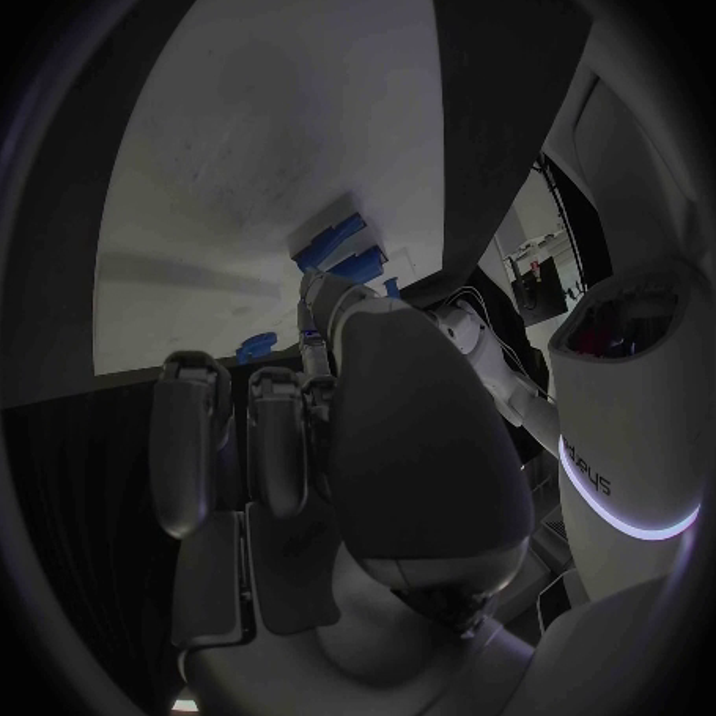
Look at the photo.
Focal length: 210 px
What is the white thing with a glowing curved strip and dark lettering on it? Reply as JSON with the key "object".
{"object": "robot body"}
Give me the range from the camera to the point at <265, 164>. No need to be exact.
78 millimetres.
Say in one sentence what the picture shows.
It shows a robot's grey hand close to the camera, in front of a light-coloured table with several blue items on it.
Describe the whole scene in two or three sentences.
A dark fisheye view looks past a robot hand with thick grey fingers toward a pale tabletop holding a few blue objects. On the right is a white robot body with a glowing light strip and dark lettering. The surroundings are dim, with some cables and equipment in the background.
